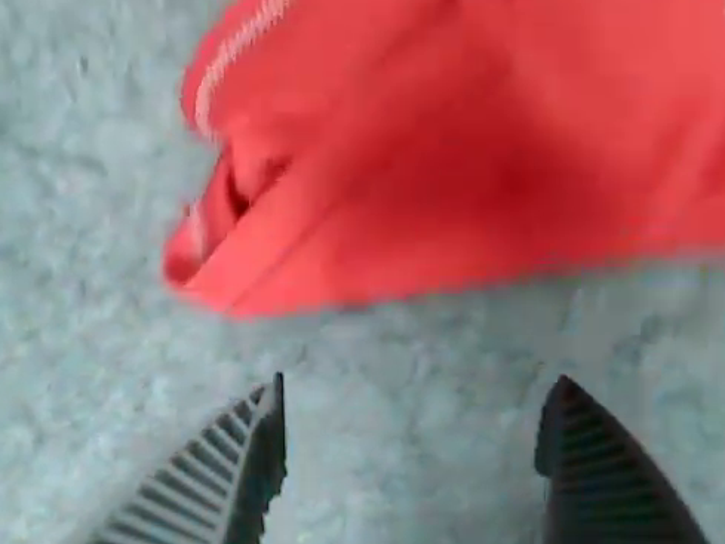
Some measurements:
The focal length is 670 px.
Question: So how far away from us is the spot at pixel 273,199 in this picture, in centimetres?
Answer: 19.7 centimetres

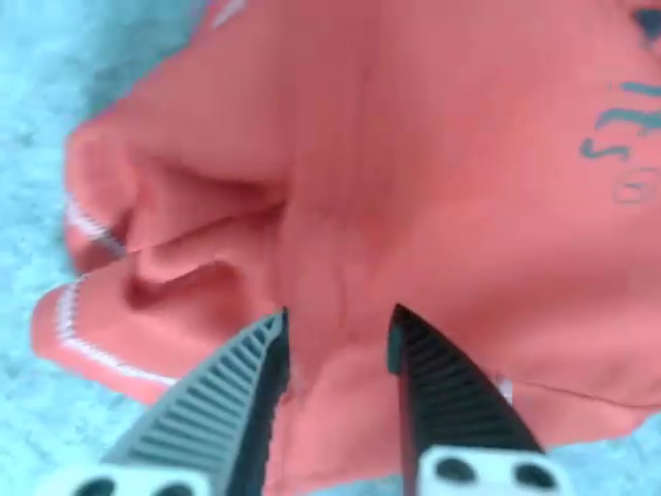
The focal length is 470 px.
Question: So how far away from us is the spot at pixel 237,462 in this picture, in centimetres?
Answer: 8.1 centimetres

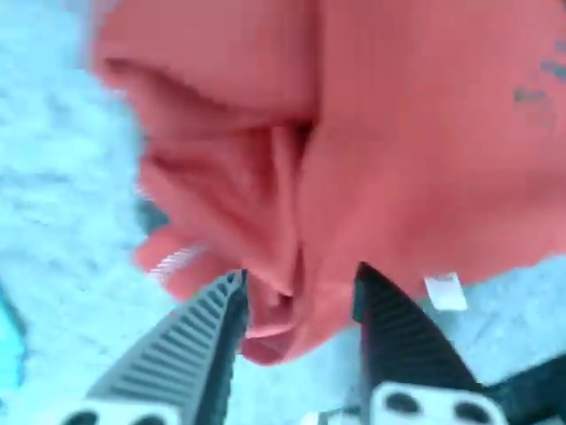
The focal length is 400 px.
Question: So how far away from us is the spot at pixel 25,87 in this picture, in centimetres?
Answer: 12.4 centimetres

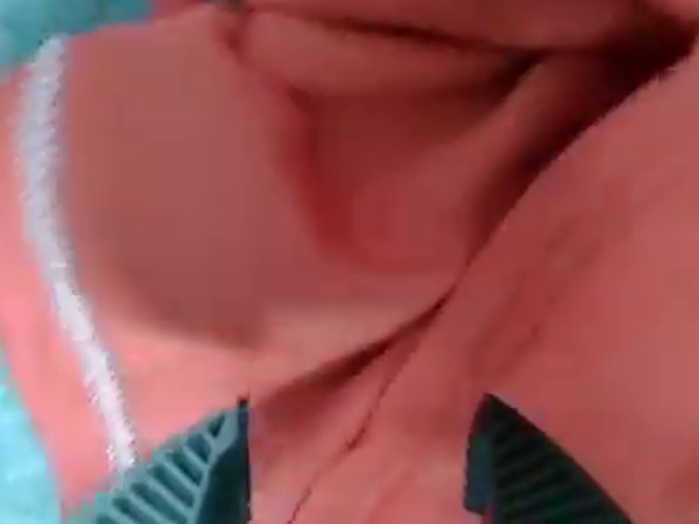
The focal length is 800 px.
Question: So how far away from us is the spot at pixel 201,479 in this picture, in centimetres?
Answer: 10.5 centimetres

